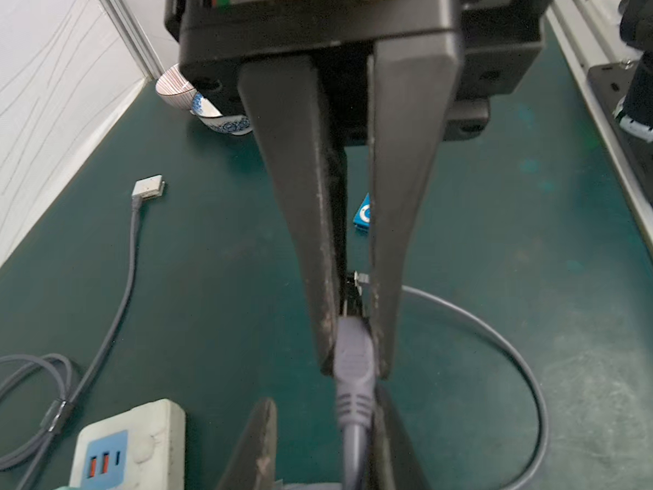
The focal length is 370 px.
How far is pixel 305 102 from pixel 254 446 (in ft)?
0.236

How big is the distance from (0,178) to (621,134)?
0.762m

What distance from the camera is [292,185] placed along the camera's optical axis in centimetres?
9.2

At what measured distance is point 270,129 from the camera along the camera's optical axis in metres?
0.091

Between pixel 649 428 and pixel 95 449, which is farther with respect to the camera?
pixel 95 449

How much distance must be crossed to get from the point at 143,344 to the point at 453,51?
377mm

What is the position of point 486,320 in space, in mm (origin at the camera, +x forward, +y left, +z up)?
(305, -125, -54)

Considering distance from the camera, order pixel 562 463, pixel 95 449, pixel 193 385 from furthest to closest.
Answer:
pixel 193 385 → pixel 95 449 → pixel 562 463

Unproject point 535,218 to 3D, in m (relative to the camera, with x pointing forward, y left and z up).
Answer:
(0.347, -0.189, 0.025)

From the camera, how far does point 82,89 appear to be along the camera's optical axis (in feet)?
2.005

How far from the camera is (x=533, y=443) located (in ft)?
0.842

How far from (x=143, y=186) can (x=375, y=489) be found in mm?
506

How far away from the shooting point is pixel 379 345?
95mm

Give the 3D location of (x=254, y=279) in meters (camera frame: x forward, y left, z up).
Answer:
(0.378, 0.075, -0.032)

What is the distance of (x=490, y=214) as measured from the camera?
360 millimetres

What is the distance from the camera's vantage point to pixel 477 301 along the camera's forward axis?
0.316m

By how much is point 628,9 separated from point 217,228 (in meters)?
0.430

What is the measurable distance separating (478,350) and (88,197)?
0.548m

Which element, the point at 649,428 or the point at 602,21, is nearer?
the point at 649,428

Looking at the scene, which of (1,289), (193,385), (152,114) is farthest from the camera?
(152,114)

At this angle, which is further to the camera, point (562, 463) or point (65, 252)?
point (65, 252)

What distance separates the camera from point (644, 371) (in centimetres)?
26.7

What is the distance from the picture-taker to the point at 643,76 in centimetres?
33.2
